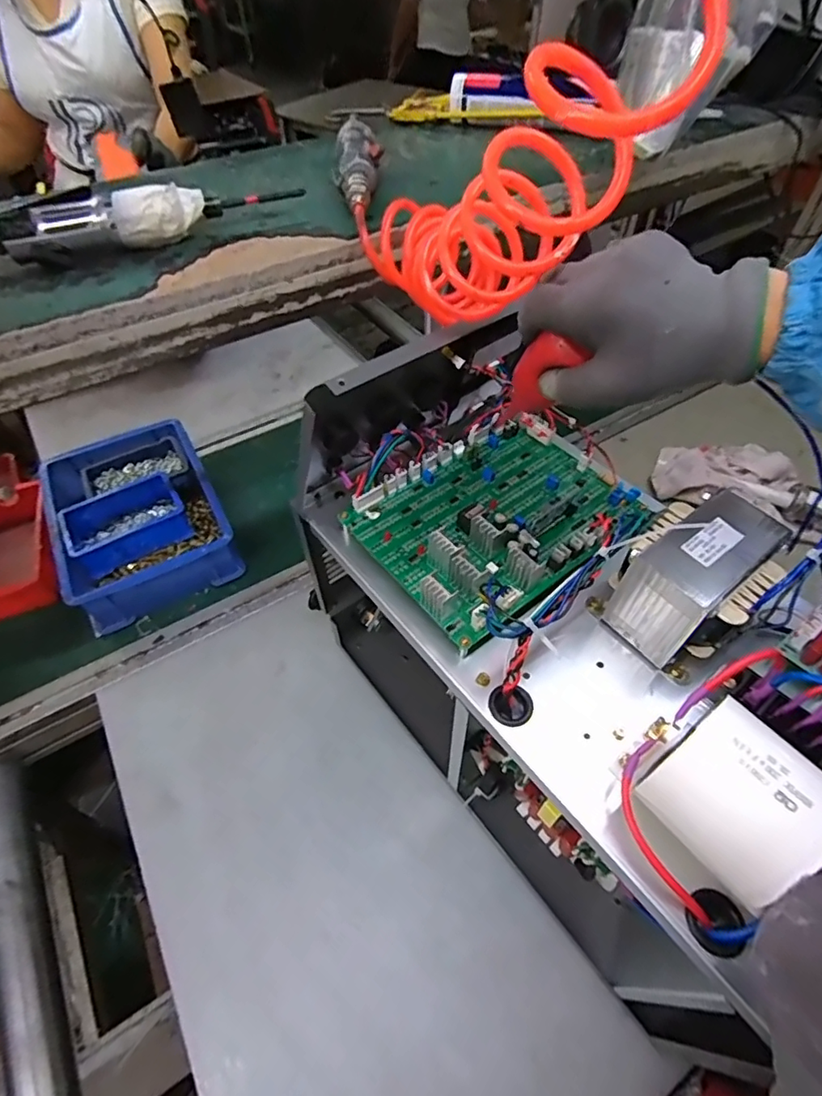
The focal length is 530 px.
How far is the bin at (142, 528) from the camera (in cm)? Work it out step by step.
Edges: (94, 443), (165, 608)
Actual size ≈ 25.7 cm
Apparent size = √((165 - 94)² + (608 - 443)²) = 180 px
Depth = focal length × actual size / apparent size = 530 × 25.7 / 180 = 75.7 cm
